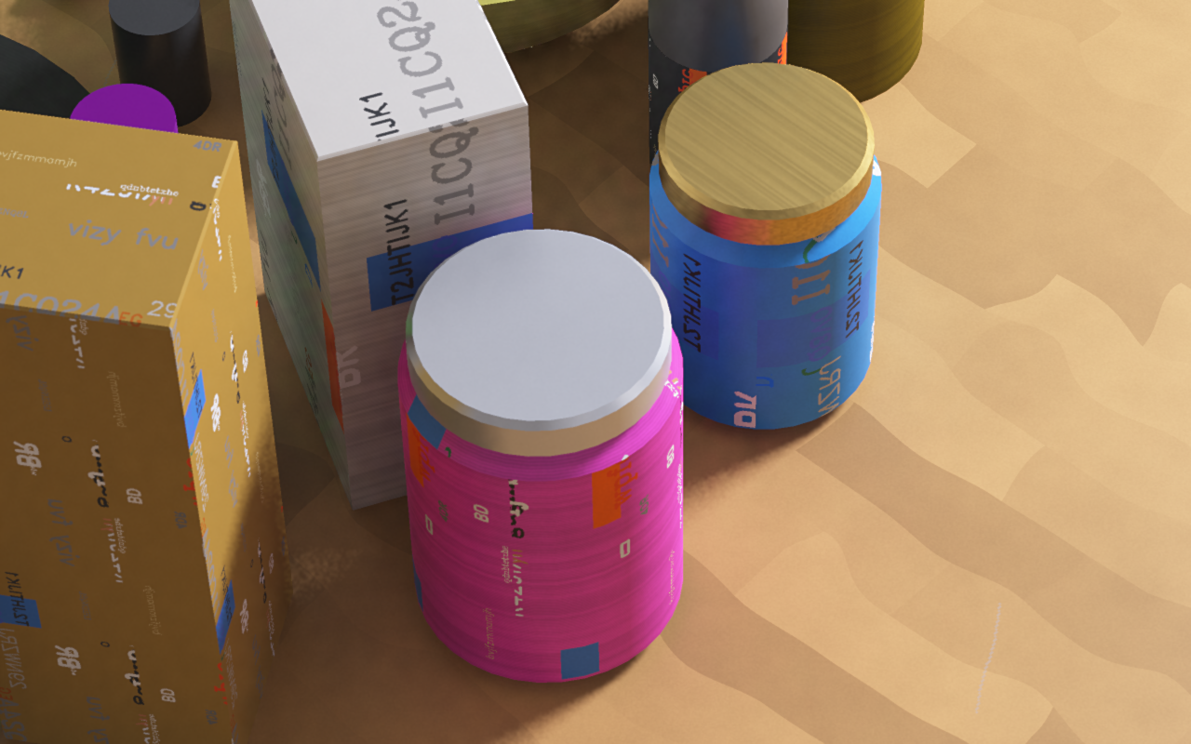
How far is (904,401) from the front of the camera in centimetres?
125.2

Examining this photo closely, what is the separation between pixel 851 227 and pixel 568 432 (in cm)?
13.7

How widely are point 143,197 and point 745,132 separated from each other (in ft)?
0.720

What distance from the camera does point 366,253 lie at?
114.2 cm

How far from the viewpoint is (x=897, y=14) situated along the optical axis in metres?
1.314

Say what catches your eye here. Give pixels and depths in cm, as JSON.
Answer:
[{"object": "box", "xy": [371, 191], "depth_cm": 112.3}]

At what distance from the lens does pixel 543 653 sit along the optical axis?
116.6 centimetres

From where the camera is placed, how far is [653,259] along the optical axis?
1.216m

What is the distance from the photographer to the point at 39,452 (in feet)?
3.488

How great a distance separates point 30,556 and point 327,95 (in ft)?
0.500

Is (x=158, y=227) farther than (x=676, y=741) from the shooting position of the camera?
No

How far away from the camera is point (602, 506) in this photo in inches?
44.06

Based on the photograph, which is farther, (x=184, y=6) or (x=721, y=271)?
(x=184, y=6)

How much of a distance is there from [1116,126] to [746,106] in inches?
7.18

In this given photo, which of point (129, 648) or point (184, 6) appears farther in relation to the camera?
point (184, 6)

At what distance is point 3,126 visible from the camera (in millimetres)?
1059

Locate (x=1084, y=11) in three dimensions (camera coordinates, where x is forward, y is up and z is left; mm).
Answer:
(1360, 122, -166)

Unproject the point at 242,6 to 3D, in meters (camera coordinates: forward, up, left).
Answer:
(1.162, 0.106, 0.102)
